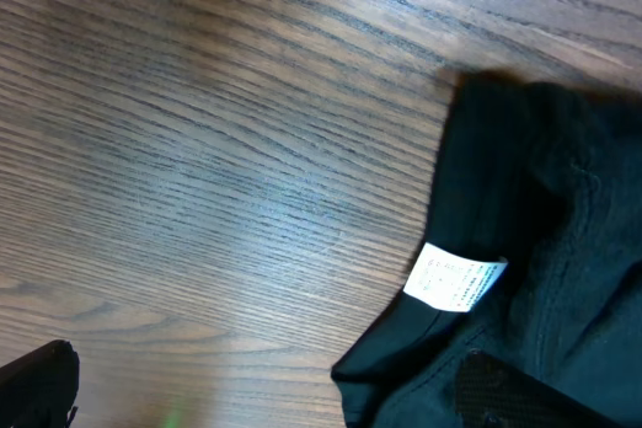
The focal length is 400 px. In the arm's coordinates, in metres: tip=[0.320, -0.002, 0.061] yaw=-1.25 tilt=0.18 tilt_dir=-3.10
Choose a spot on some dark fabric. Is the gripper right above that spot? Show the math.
Dark fabric: pixel (547, 183)
Where the gripper would land: (277, 203)
Error right in the picture ≈ 0.093 m
Error up in the picture ≈ 0.014 m
Picture right, in the arm's axes = (cos(yaw), sin(yaw)) = (cos(-1.25), sin(-1.25)) = (0.315, -0.949)
Picture up, in the arm's axes = (-sin(yaw), cos(yaw)) = (0.949, 0.315)
Move = error right * picture right + error up * picture up = 0.093 * (0.315, -0.949) + 0.014 * (0.949, 0.315) = (0.043, -0.084) m
New position = tip + move = (0.320, -0.002) + (0.043, -0.084) = (0.363, -0.086) m
Distance to move = sqrt(0.043^2 + (-0.084)^2) = 0.094 m
Lined up (within 0.02 m)? 0.094 >= 0.02, so no
